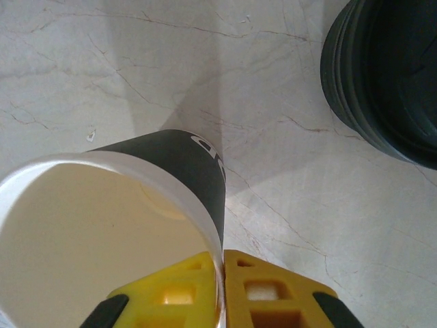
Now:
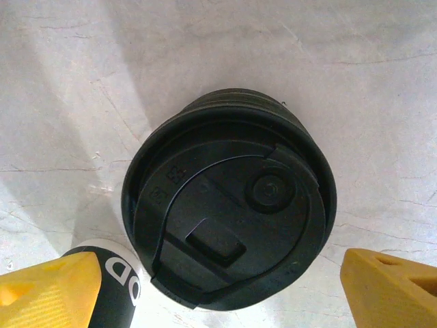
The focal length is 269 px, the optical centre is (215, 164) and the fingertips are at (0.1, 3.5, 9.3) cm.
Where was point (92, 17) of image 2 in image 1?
out of view
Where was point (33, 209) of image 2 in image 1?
[145, 71]
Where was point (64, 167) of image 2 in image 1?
[202, 27]
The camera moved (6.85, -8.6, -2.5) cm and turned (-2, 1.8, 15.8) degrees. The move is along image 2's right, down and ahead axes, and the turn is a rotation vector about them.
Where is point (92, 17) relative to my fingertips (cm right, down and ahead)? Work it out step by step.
Match in image 1: out of view, so can't triangulate
Depth by eye ≈ 15.0 cm
Right of the camera = (x - centre x) × depth / focal length = (92 - 215) × 15.0 / 269 = -6.9 cm
Down from the camera = (y - centre y) × depth / focal length = (17 - 164) × 15.0 / 269 = -8.2 cm
Offset = (right, down, depth) - fingertips = (-6.9, -8.2, 15.0) - (0.1, 3.5, 9.3) = (-7.0, -11.7, 5.7) cm
If I closed now, would that point be between the fingertips? no
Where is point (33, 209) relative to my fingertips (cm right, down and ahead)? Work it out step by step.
Match in image 1: (145, 71)
Lens distortion: small
With the camera's turn undone = (145, 71) rotated by (2, -1.8, -15.8) degrees = (111, 84)
Shift in y = 84 - 209 = -125 px
Pixels from centre = 84 - 164 = -80 px
Depth = (focal length × move down - pixels from centre × move ahead) / shift = (269 × (-8.6) - (-80) × (-2.5)) / (-125) = (-2313.4 - 200) / (-125) = -2513.4 / (-125) = 20.1 cm
Right of the camera = (x - centre x) × depth / focal length = (33 - 215) × 20.1 / 269 = -13.6 cm
Down from the camera = (y - centre y) × depth / focal length = (209 - 164) × 20.1 / 269 = 3.4 cm
Offset = (right, down, depth) - fingertips = (-13.6, 3.4, 20.1) - (0.1, 3.5, 9.3) = (-13.7, -0.1, 10.8) cm
If I closed now, would that point be between the fingertips? no
